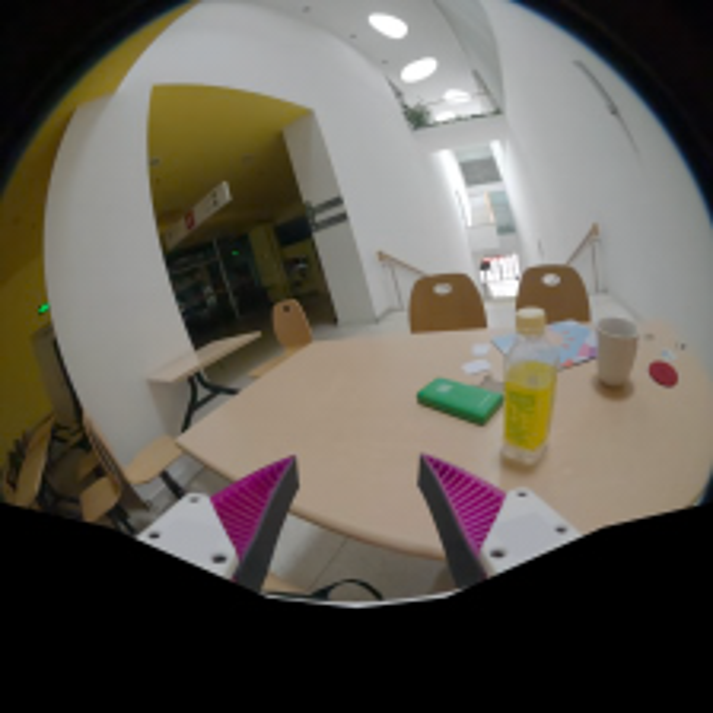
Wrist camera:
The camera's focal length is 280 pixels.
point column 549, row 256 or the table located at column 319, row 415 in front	table located at column 319, row 415
